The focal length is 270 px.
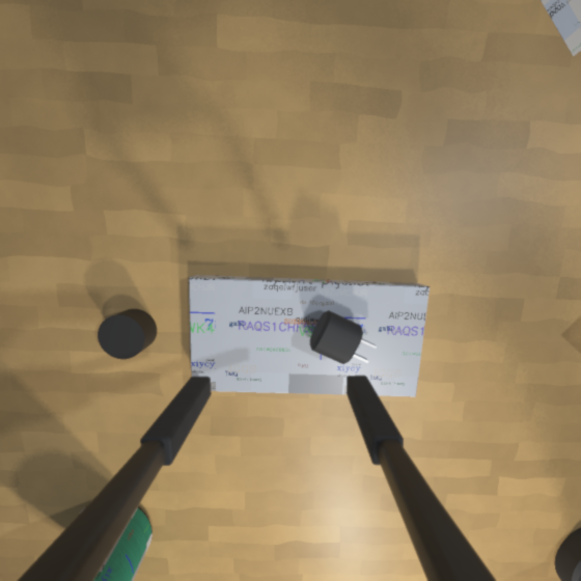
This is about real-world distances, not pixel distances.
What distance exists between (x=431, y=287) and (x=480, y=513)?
0.791 feet

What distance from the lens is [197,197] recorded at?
218 mm

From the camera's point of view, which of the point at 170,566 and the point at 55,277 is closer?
the point at 55,277

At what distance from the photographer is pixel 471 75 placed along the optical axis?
0.206 metres

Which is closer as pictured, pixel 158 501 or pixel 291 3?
pixel 291 3

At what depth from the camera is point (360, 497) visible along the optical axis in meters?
0.268

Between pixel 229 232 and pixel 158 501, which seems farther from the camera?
pixel 158 501

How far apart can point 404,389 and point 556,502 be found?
0.222m

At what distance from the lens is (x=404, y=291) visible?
8.38 inches

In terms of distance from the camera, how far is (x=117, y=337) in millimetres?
214

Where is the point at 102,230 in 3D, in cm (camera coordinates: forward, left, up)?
(22.1, 15.4, 4.9)

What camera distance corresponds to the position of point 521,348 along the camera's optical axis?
9.62 inches

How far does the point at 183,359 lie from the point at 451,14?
0.343 metres

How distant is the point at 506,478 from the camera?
0.267 metres

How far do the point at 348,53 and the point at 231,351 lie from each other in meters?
0.244

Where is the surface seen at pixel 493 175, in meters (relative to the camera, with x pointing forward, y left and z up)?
(0.219, -0.164, 0.093)

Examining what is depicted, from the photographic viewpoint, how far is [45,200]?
0.710ft
